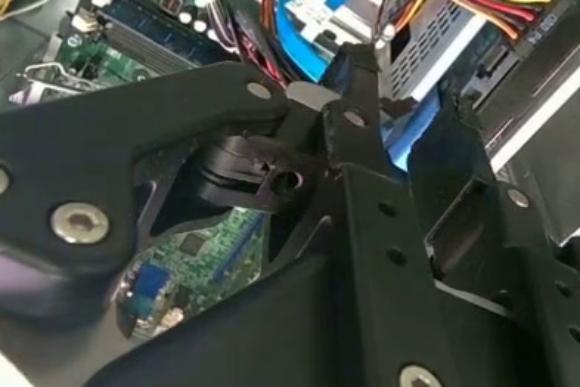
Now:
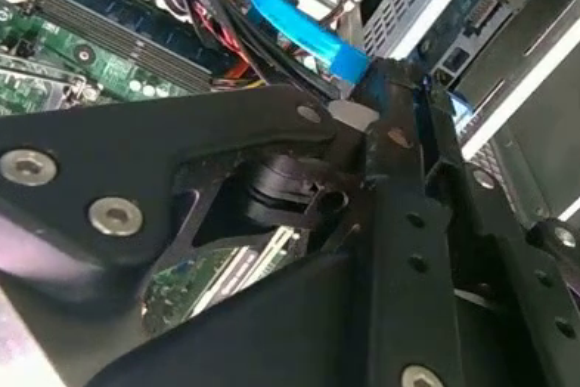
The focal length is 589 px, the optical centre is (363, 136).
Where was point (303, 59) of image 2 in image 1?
hidden
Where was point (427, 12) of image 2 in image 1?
[445, 55]
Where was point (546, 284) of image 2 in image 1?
on the gripper
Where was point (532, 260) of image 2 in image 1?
on the gripper
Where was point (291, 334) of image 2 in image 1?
on the gripper
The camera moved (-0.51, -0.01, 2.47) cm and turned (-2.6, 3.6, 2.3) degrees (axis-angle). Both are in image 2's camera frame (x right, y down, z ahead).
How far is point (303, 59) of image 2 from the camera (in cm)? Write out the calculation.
Same point in image 1: hidden, so can't triangulate
Estimated depth ≈ 27.1 cm
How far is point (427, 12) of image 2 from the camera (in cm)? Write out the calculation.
Same point in image 1: (445, 55)
Lens distortion: small
Corrected for the turn = (445, 55) rotated by (2.6, -3.6, -2.3) degrees = (404, 26)
Disparity in x = 404 − 427 = -23 px
Pixels from centre = 404 − 363 = 41 px
Depth = (focal length × move right − pixels from centre × move ahead) ÷ disparity = (589 × (-0.51) − 41 × 2.47) ÷ (-23) = (-300.39 − 101.27) ÷ (-23) = -401.66 ÷ (-23) = 17.5 cm
